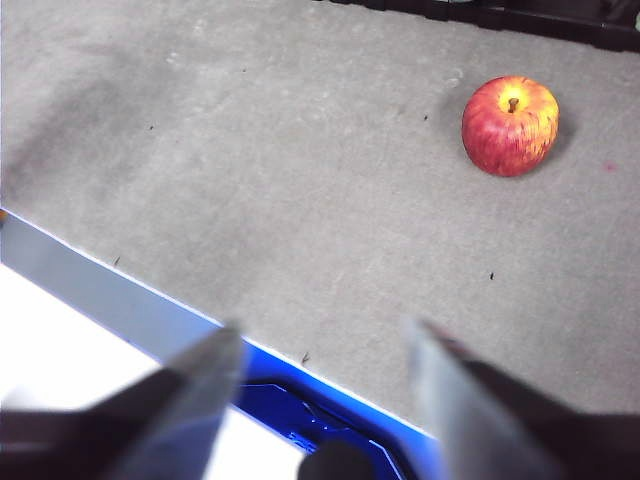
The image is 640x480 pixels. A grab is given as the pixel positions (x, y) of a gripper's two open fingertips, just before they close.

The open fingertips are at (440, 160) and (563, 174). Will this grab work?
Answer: No

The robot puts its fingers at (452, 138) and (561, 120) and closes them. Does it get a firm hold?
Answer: Yes

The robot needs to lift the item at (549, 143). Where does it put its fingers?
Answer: [[449, 125], [569, 138]]

